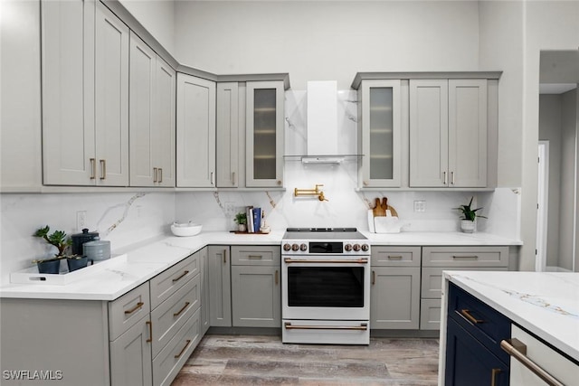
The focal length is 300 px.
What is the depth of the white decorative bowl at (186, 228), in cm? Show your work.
Opposite edges: (170, 229), (202, 228)
True size ≈ 32.1 cm
Apparent size = √((202 − 170)² + (229 − 228)²) = 32 px
Distance = focal length × true size / apparent size = 300 × 32.1 / 32 = 300.9 cm
